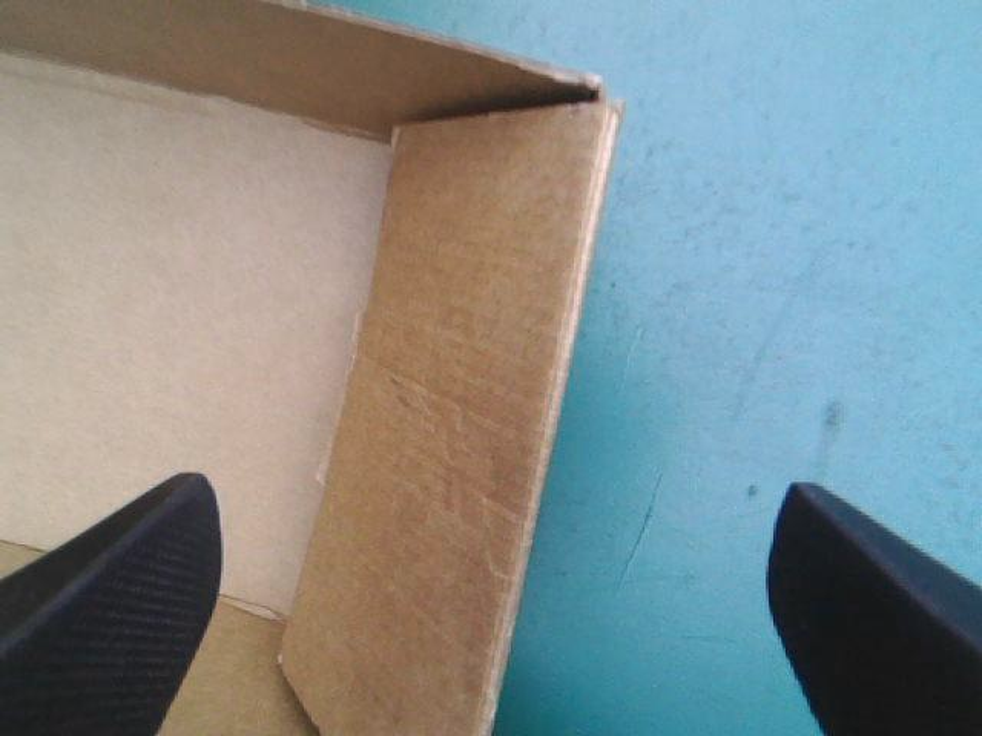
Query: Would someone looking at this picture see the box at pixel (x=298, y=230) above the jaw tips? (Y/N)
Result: Y
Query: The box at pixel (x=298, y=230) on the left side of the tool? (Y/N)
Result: Y
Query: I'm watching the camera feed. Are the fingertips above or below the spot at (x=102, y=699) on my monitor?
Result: above
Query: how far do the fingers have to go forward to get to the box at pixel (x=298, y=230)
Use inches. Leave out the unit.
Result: 6.8
